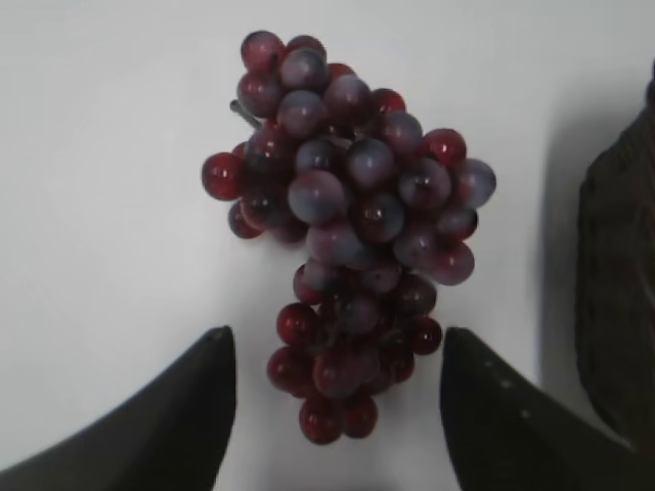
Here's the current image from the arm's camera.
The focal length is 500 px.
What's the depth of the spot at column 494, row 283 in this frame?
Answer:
The depth is 0.262m.
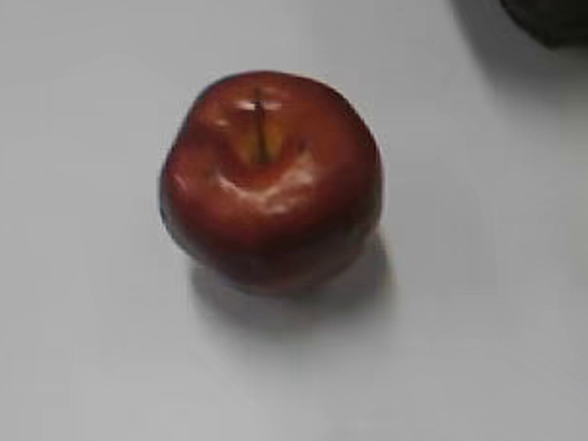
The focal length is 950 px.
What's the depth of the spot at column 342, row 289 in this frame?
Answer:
The depth is 0.329m.
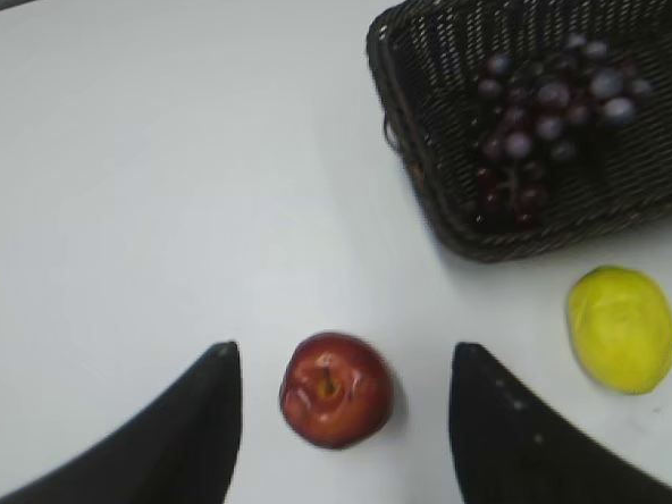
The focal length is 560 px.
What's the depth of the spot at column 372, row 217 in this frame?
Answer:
The depth is 0.423m.
